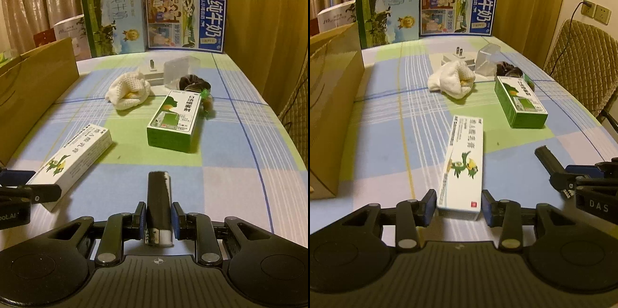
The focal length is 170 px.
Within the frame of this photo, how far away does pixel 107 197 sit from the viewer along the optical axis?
0.188 metres

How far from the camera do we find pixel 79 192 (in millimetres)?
194

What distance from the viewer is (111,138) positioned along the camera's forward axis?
0.784ft

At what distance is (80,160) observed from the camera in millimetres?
200

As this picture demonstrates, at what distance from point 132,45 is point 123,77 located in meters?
0.373

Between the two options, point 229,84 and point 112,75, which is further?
point 112,75

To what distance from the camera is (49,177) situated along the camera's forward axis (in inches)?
6.90

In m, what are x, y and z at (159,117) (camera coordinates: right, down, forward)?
(0.008, -0.049, 0.233)

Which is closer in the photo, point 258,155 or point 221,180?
point 221,180

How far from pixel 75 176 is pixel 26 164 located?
117mm

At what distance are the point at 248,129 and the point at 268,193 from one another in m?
0.120

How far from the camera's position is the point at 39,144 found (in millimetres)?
264

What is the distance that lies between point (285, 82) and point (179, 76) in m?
0.747

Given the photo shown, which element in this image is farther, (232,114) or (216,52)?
(216,52)

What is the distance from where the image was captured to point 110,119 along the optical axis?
0.293 m

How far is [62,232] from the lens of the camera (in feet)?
0.236

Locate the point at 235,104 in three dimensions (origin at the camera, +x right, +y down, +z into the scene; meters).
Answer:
(0.157, -0.097, 0.307)

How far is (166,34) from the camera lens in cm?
53.6

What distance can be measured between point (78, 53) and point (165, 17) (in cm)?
34.8

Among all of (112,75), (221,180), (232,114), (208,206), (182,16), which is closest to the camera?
(208,206)

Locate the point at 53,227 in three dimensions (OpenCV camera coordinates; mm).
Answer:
(-113, 79, 162)

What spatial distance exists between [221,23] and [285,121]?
55.1 cm

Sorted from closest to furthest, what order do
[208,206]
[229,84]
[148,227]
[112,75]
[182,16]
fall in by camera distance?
[148,227], [208,206], [229,84], [112,75], [182,16]
